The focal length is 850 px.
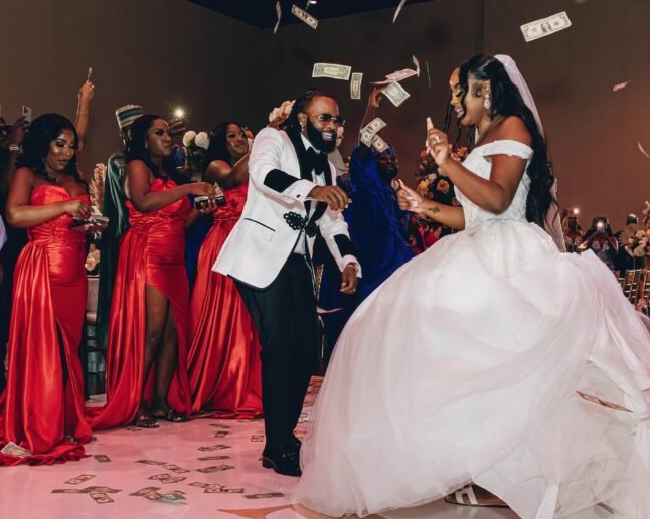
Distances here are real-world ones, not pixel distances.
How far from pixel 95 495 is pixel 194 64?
10.6 m

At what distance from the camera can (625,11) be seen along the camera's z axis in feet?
40.7

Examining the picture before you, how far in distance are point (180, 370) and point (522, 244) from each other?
267 cm

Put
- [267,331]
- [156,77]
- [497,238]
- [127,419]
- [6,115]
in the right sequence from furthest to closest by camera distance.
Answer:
[156,77] → [6,115] → [127,419] → [267,331] → [497,238]

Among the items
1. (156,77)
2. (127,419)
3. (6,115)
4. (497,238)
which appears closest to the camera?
(497,238)

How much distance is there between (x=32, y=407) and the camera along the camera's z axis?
3.87 meters

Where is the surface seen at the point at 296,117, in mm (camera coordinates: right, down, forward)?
(-124, -616, 3699)

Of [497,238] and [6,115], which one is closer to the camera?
[497,238]

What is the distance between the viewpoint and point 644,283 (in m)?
9.78

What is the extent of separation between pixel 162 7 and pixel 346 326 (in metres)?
10.4

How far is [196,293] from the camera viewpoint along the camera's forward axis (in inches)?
204

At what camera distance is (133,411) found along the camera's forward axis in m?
4.61

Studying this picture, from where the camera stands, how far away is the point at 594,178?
12851 mm

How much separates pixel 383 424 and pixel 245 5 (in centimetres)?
1162

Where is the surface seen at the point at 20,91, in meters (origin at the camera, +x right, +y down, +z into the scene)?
(-3.63, -2.01, 10.26)

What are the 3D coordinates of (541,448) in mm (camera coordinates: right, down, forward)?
(640, 557, 2462)

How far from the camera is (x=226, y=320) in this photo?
17.0 ft

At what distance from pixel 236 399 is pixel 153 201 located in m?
1.33

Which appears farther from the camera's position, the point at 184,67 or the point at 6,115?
the point at 184,67

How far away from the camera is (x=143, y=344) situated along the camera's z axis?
4.61 meters

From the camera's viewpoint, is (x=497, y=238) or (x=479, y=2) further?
(x=479, y=2)

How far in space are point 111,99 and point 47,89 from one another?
1.11 metres

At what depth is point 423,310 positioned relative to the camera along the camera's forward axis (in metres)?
2.76
